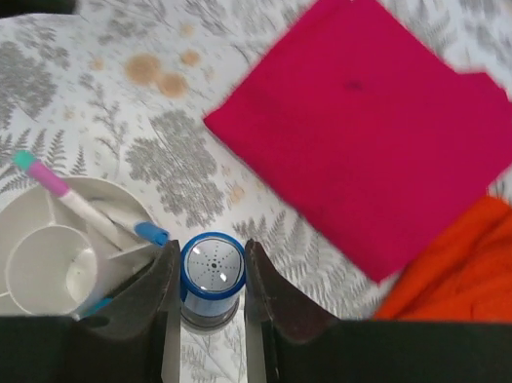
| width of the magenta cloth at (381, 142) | 25.2 cm |
